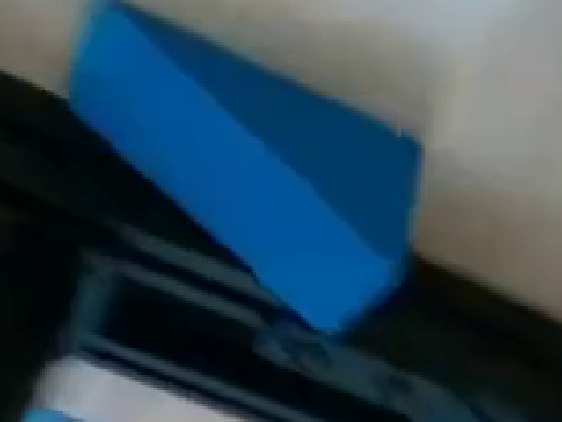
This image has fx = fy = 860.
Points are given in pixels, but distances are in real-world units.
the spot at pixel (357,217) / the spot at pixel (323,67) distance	1 in
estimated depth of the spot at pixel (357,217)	5 in
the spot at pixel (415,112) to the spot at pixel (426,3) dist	1 in
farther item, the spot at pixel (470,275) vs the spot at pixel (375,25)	the spot at pixel (470,275)
